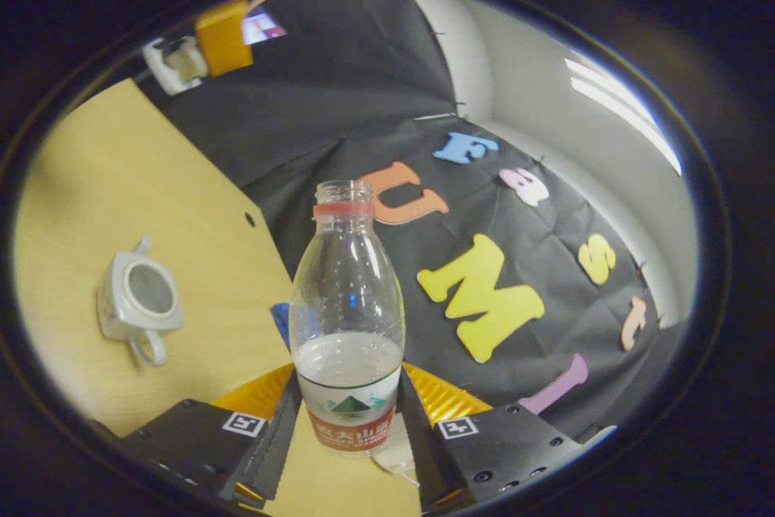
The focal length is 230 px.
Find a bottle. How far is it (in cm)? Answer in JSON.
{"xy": [347, 331], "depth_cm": 9.7}
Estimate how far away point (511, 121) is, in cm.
157.1
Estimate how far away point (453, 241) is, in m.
0.693
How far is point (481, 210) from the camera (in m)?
0.745
